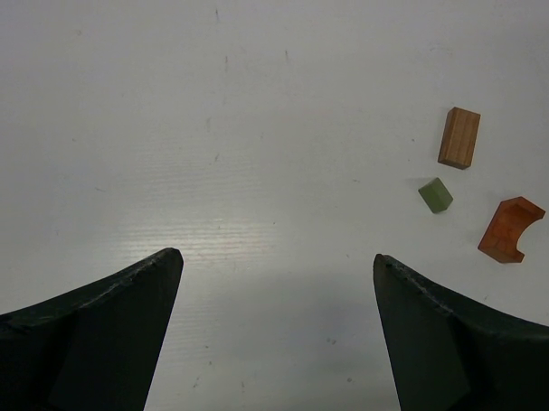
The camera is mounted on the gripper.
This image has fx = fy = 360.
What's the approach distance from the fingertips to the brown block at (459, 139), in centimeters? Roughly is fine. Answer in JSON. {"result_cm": 22}
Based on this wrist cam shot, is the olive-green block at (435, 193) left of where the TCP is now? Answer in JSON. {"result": false}
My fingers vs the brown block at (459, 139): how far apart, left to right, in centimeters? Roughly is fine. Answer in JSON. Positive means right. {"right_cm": 18}
